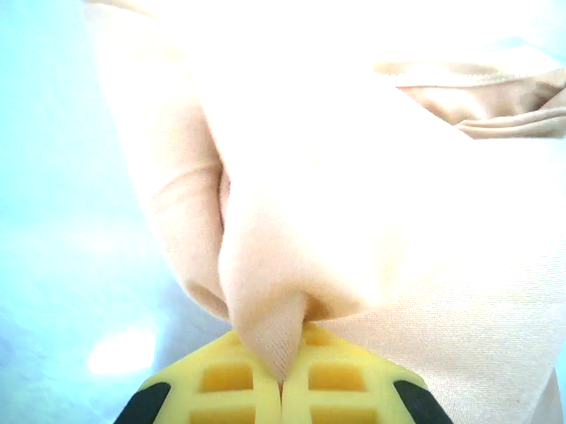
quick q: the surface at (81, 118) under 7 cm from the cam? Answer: No.
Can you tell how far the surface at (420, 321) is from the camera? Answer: 13.3 cm.
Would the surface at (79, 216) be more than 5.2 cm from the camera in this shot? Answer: Yes.
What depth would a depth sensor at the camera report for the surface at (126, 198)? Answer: 13.2 cm.
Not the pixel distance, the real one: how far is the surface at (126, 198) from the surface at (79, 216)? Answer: 1.8 cm.
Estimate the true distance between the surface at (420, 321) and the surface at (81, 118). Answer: 14.7 cm.
